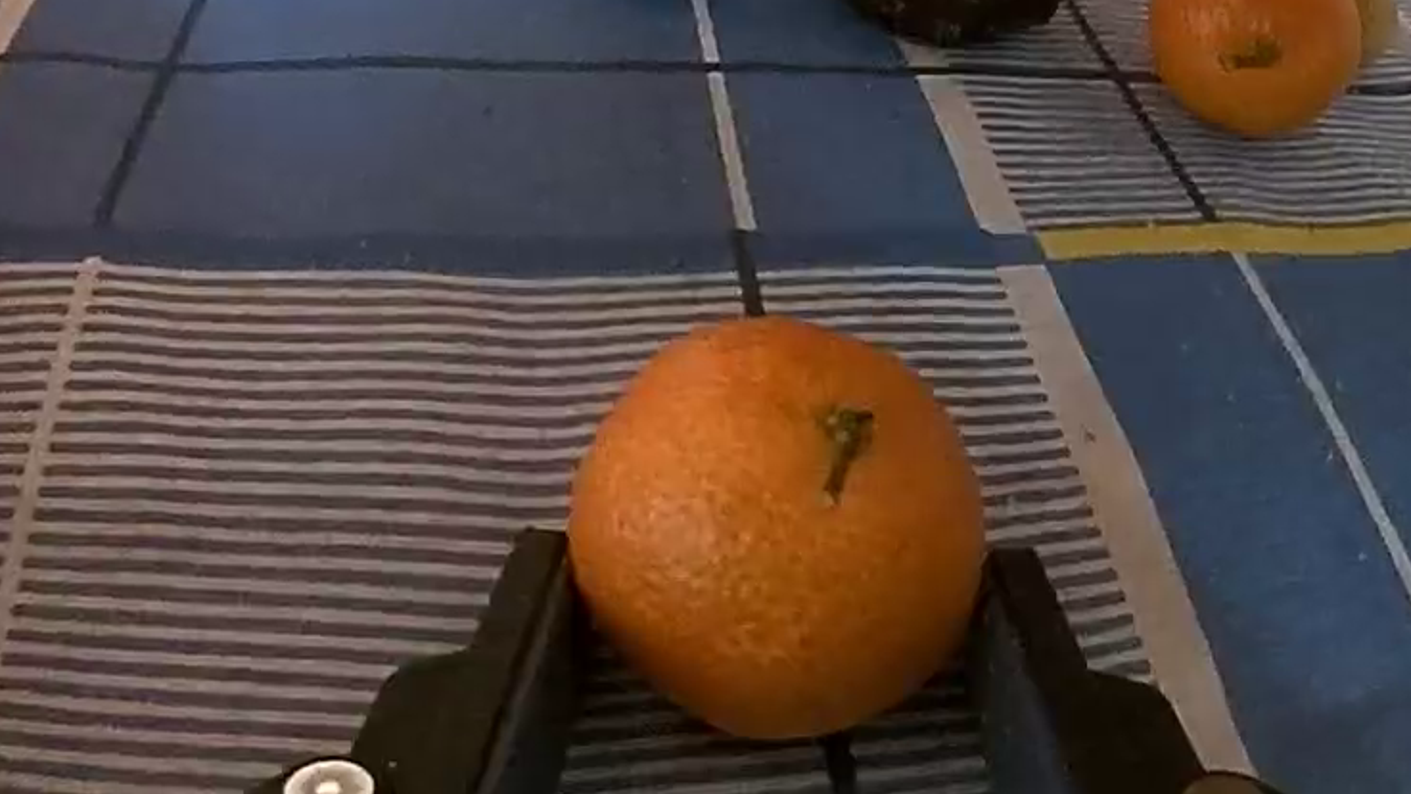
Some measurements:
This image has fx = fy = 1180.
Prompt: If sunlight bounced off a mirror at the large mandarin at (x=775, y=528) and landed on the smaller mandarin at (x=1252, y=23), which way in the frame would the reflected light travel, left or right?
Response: right

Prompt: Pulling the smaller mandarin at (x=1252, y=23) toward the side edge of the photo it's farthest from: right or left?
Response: left

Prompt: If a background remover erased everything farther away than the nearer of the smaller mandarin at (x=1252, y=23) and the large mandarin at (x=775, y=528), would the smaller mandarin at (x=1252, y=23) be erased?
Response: yes

